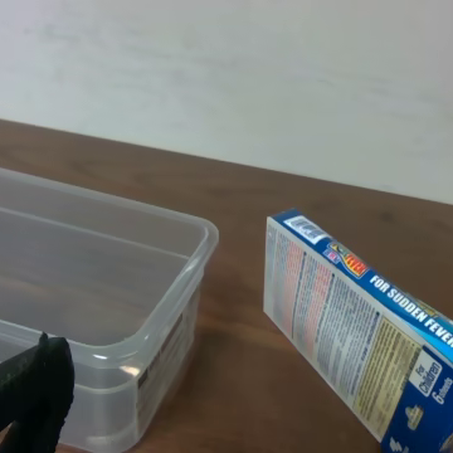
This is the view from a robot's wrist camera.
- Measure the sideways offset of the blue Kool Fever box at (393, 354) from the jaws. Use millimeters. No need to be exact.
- right 68mm
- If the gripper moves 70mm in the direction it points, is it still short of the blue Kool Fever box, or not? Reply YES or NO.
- YES
